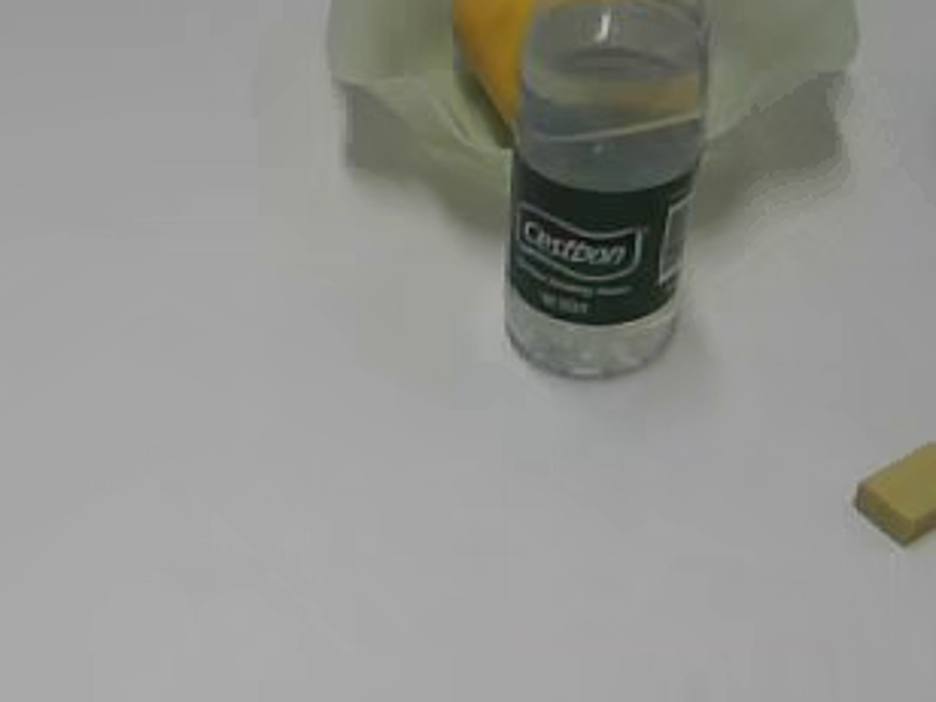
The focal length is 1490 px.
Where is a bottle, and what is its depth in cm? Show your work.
Position in the image: (615, 44)
Edges: (520, 117), (702, 131)
Size in the image = sqrt((702 - 520)**2 + (131 - 117)**2) = 183 px
Actual size ~ 5.4 cm
Distance = focal length * actual size / size in the image = 1490 * 5.4 / 183 = 44.0 cm
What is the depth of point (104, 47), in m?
0.65
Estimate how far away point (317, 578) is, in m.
0.45
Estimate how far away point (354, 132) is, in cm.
60.8
